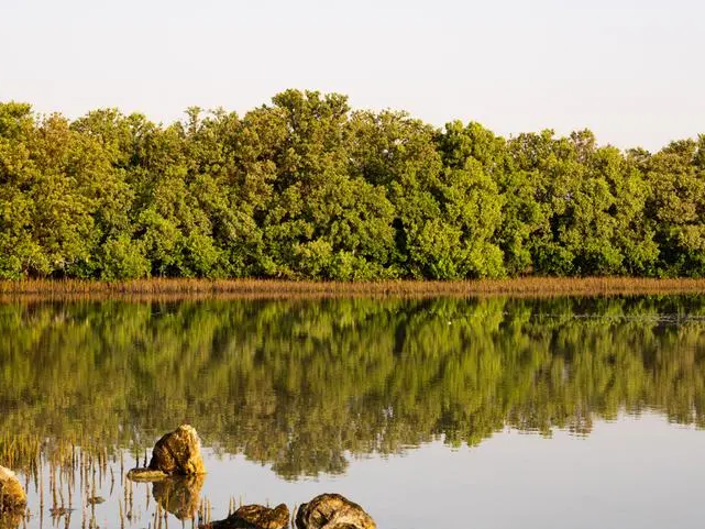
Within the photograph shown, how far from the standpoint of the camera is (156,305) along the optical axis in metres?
60.9

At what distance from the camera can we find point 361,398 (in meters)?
27.2

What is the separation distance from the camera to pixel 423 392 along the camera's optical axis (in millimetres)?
28464

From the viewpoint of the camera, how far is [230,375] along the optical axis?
102 ft

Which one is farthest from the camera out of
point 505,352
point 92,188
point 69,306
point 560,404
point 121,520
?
point 92,188

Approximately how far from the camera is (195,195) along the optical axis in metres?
76.3

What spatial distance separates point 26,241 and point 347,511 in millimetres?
53921

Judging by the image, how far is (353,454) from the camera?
2042 cm

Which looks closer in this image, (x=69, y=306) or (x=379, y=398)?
(x=379, y=398)

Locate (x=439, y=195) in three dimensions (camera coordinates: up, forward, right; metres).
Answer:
(5.04, 79.86, 6.32)

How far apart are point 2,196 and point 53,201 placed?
10.6ft

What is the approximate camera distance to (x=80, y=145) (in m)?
70.7

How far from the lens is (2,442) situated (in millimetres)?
20720

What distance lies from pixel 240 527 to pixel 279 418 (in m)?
9.38

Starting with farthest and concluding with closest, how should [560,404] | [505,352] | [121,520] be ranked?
[505,352]
[560,404]
[121,520]

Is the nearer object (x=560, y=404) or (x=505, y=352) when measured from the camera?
(x=560, y=404)

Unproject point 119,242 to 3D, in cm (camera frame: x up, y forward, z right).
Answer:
(140, 6972, -1480)

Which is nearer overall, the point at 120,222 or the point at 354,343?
the point at 354,343

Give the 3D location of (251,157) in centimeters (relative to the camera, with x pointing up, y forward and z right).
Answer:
(767, 7889, -727)

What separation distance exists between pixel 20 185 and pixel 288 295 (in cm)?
1818

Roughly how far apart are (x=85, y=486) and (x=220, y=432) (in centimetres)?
531

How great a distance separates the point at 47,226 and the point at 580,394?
46.6 m

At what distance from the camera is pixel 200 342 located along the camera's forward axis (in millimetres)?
39670
